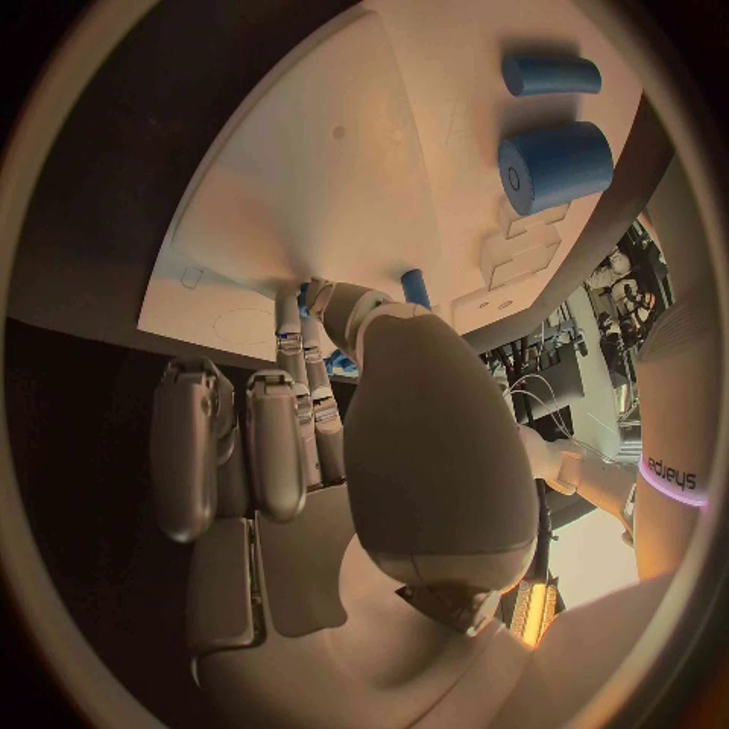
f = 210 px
Operator: Tell me the distance from the viewpoint to the surface at (512,302). Give it in mm. Number only.
Robot: 244
Operator: Tell me the distance from the viewpoint to the surface at (286,157). Give it in mm. Number only.
Robot: 61
Operator: Tell me the distance from the viewpoint to the surface at (368,233). Give it in mm. Number only.
Robot: 104
Operator: Tell me the distance from the viewpoint to the surface at (208,213). Give it in mm. Number only.
Robot: 68
Operator: Tell me the distance from the viewpoint to the surface at (482,236). Give it in mm. Number only.
Robot: 127
Operator: Tell me the distance from the viewpoint to the surface at (381,230). Give it in mm. Number only.
Robot: 104
Operator: what depth is the surface at (520,251) at
Give it in mm. Number only.
Robot: 121
